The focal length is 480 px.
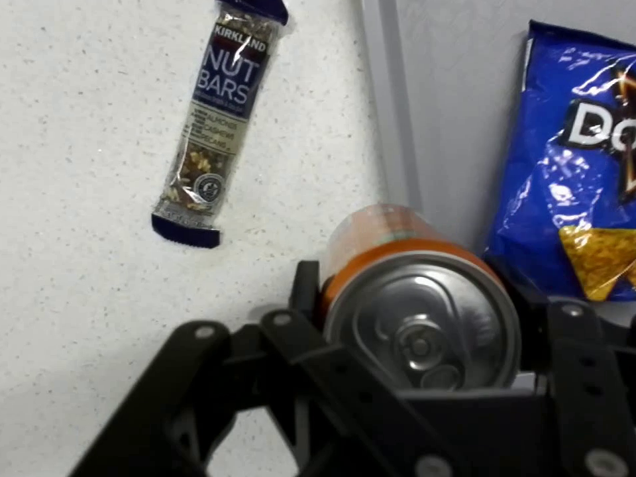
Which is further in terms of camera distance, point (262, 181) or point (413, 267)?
point (262, 181)

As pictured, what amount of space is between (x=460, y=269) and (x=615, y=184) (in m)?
0.147

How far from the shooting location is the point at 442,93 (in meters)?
0.281

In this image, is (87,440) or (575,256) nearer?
(575,256)

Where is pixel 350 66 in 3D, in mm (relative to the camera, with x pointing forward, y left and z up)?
(285, -19, 102)

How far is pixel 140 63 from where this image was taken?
0.965 ft

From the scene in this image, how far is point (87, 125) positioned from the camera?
0.305 m

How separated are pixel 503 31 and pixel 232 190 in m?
0.184

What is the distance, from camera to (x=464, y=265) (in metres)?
0.137

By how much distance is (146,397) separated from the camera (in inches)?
3.68

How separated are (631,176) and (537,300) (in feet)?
0.465

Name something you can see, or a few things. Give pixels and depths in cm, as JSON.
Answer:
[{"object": "Kirkland nut bar", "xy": [220, 125], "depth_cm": 27.9}]

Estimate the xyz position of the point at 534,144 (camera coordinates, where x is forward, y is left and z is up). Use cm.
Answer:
(25.2, -11.3, 4.9)

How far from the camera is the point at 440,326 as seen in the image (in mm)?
139

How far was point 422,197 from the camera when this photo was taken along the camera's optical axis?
0.294 metres

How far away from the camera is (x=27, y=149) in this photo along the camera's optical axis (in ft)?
1.021

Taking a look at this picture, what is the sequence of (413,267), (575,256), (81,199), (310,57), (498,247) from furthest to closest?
(81,199), (310,57), (498,247), (575,256), (413,267)

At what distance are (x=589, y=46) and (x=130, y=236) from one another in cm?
28.8
